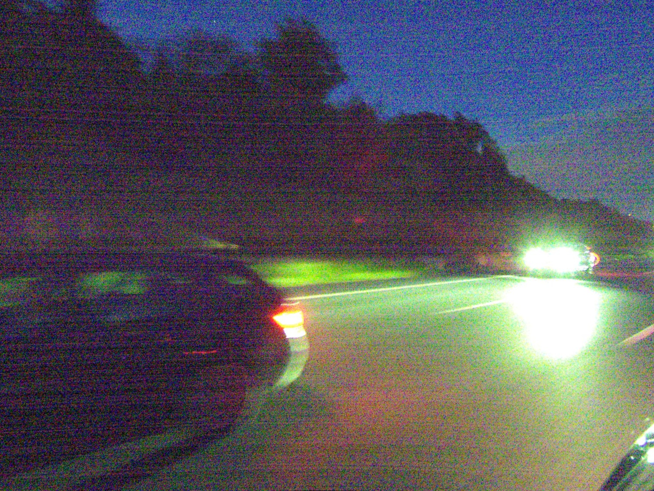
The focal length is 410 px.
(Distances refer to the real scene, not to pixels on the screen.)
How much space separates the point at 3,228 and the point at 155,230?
483cm

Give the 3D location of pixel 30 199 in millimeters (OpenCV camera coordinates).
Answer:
(-10877, -1632, 14752)

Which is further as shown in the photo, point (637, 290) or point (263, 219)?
point (263, 219)

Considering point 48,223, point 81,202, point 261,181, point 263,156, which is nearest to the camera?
point 48,223

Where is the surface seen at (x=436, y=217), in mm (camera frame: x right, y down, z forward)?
(8617, -2095, 31919)

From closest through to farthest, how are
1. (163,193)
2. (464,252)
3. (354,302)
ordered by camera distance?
1. (354,302)
2. (163,193)
3. (464,252)

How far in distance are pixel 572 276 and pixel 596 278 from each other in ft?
2.94

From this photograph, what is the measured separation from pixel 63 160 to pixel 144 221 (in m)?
3.90

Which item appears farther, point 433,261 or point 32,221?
point 433,261

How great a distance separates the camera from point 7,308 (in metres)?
3.21

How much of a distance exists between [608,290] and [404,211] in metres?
19.6

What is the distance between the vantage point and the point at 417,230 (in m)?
28.7

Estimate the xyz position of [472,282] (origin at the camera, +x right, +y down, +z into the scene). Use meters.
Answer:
(5.71, 1.39, 15.98)

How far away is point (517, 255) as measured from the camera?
3213 cm

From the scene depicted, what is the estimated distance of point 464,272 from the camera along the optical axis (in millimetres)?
21393

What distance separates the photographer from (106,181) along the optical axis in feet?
58.6

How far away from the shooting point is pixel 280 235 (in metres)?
20.6

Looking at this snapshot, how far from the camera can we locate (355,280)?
1697cm

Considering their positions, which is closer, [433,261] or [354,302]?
[354,302]

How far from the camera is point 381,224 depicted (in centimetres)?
2678

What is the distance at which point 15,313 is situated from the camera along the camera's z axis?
2.92 meters

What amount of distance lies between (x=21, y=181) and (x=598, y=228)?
75.7 m

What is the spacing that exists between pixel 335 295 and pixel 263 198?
1219cm
